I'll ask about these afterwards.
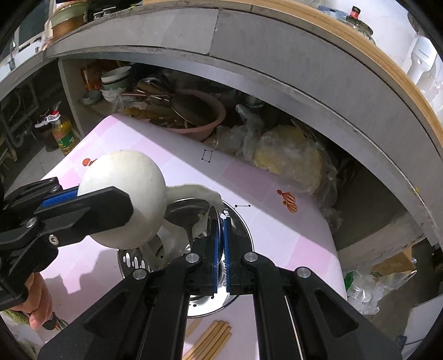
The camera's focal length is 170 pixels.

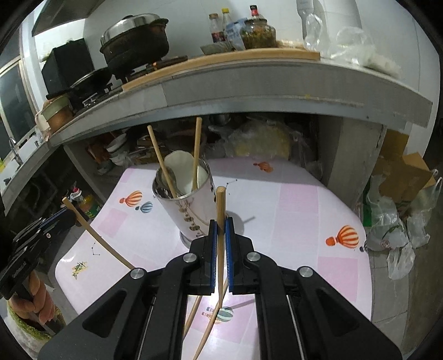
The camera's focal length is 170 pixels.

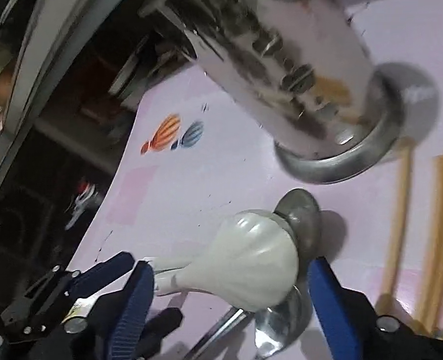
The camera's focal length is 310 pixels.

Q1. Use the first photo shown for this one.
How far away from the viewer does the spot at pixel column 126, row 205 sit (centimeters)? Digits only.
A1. 6.5

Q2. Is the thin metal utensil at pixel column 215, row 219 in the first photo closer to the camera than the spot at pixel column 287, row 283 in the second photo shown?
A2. no

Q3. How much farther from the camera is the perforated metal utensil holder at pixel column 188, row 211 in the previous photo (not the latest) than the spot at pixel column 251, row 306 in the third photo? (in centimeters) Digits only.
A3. 6.5

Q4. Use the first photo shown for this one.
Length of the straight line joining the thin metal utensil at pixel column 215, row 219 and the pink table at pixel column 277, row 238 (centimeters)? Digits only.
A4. 22.7

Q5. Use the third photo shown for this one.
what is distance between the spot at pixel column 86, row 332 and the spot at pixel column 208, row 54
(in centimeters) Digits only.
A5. 14.7

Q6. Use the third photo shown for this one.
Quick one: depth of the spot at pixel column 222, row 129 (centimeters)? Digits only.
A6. 35.2

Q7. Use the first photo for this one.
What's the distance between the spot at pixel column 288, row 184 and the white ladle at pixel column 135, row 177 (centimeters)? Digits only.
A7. 34.6

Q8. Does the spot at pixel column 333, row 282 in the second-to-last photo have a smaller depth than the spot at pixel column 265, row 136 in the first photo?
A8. yes

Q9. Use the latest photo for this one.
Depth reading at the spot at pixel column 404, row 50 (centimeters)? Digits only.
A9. 21.6

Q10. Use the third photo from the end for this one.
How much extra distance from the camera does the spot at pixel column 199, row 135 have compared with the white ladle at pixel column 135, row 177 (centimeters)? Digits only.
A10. 38.8

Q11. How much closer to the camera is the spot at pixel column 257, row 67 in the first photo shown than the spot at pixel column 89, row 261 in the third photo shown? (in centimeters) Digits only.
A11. 29.2

